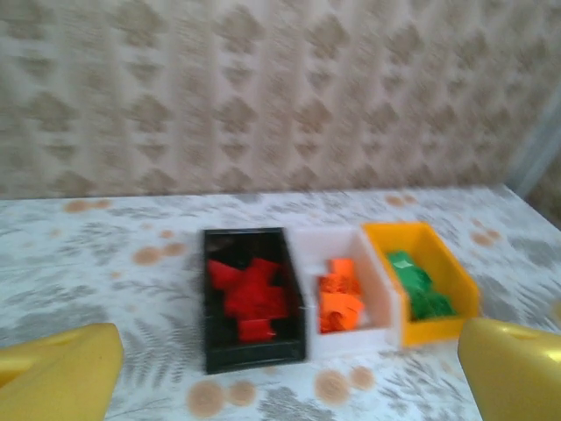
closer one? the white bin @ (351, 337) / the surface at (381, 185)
The white bin @ (351, 337) is closest.
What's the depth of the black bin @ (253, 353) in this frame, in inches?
Close to 15.1 inches.
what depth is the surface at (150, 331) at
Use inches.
The surface at (150, 331) sits about 17.0 inches away.
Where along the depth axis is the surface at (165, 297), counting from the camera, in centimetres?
It's 47.4 centimetres away.
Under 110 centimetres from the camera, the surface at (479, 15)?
yes
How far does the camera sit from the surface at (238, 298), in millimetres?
Its depth is about 446 millimetres.
